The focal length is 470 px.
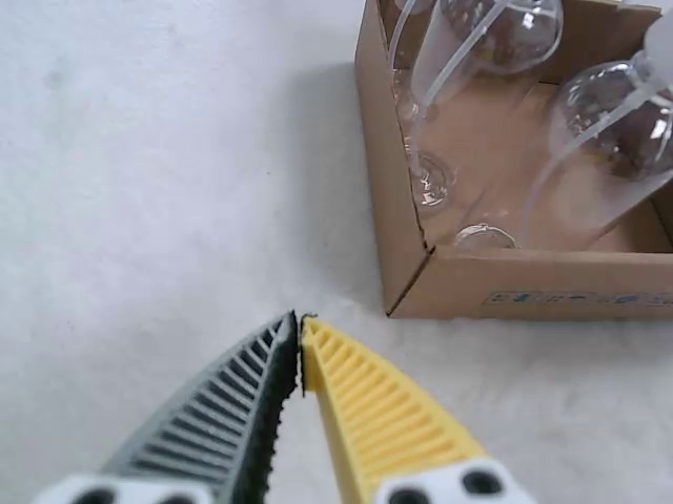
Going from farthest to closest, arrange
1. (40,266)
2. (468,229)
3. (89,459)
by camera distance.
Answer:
(468,229), (40,266), (89,459)

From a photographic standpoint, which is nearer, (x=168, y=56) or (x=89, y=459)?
(x=89, y=459)

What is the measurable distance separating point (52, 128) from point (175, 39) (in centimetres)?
8.9

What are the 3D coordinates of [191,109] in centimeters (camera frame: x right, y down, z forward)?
(-7.3, -7.2, 23.9)

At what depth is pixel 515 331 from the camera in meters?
0.194

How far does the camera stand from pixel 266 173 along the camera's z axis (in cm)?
22.4

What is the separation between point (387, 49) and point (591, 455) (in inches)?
6.95

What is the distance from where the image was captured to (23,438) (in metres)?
0.148

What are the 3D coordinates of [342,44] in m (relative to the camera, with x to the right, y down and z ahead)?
(0.003, -0.127, 0.290)

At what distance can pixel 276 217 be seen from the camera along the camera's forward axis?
0.210m

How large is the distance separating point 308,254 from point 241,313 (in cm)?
3.9

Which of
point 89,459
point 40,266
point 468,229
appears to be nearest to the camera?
point 89,459

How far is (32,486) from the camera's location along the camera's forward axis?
141 mm

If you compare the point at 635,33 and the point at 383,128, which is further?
the point at 635,33

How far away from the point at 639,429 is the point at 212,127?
22.4 centimetres

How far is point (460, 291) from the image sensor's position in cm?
17.0

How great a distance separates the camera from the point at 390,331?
0.610 feet

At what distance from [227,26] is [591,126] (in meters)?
0.222

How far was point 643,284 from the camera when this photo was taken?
174 millimetres

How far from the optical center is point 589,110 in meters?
0.137

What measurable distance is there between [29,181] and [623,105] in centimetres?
22.0

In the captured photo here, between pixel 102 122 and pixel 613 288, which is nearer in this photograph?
pixel 613 288

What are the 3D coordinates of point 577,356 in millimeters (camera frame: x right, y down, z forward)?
(97, 41, 191)
